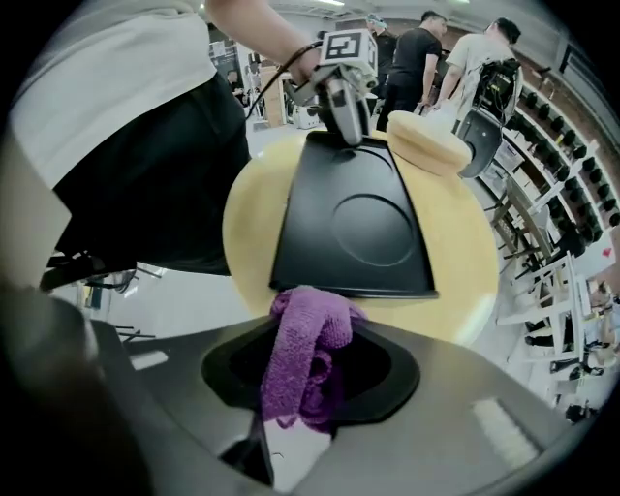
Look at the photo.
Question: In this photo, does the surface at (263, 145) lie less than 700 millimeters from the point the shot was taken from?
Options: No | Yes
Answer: No

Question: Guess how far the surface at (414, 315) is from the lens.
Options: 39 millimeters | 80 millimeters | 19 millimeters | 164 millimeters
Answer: 164 millimeters

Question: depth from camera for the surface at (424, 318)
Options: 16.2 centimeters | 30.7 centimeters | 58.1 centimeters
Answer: 16.2 centimeters

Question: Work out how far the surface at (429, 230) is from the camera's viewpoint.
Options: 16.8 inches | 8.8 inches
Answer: 8.8 inches

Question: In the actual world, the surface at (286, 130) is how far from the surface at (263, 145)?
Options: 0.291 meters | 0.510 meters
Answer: 0.510 meters

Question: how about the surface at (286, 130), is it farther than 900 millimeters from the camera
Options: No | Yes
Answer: Yes

